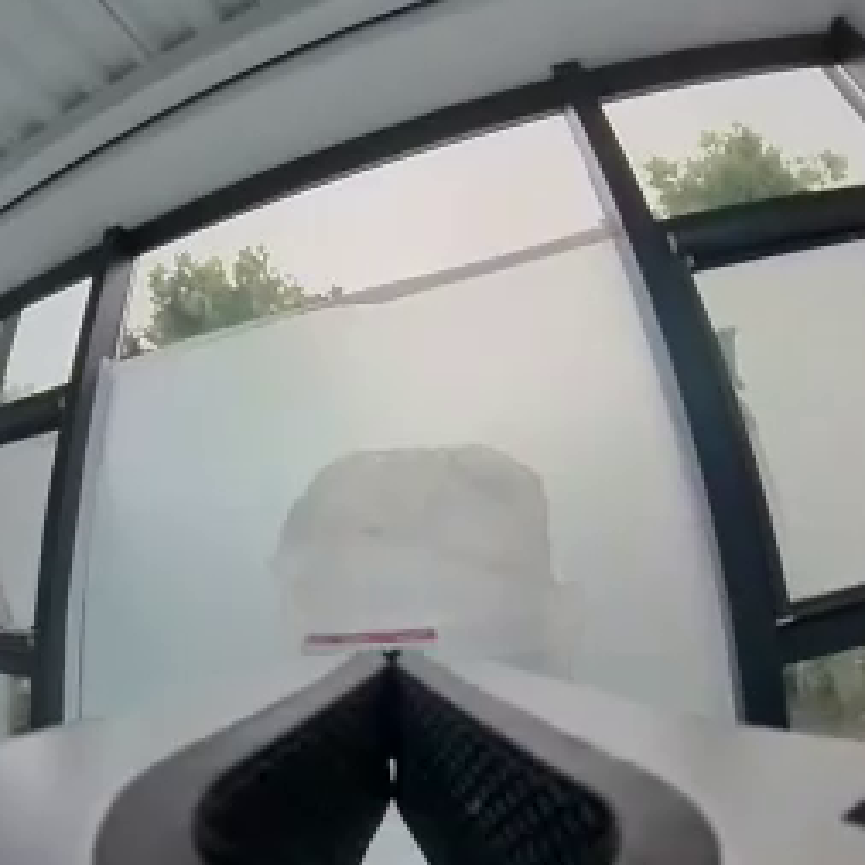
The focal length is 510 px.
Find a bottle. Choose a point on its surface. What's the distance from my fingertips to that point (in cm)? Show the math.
Where the fingertips would meet: at (415, 643), depth ≈ 11.0 cm
Bottle: at (405, 545), depth ≈ 41.1 cm
Ahead = object depth − fingertip depth = 41.1 − 11.0 = 30.1 cm
Right of the fingertips ≈ 1.2 cm
Down from the fingertips ≈ 6.0 cm
Distance = √(ahead² + right² + down²) = √(30.1² + 1.2² + 6.0²) = 30.7 cm
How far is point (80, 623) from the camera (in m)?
1.293
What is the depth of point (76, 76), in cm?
143.6
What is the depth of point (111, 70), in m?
1.440
